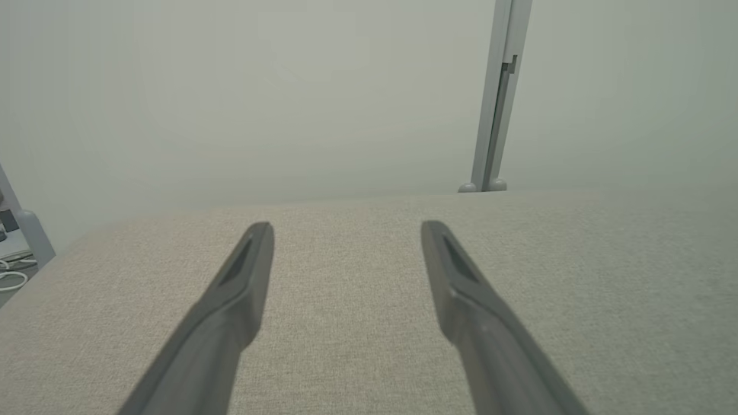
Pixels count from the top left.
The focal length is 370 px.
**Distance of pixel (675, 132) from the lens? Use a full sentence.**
Relative to the camera, pixel (675, 132) sits at a depth of 811 mm.

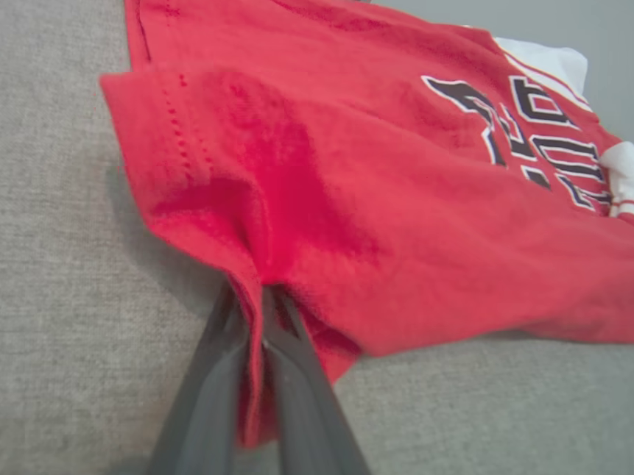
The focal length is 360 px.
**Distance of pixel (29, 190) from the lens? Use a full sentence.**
Relative to the camera, pixel (29, 190) sits at a depth of 85 mm.

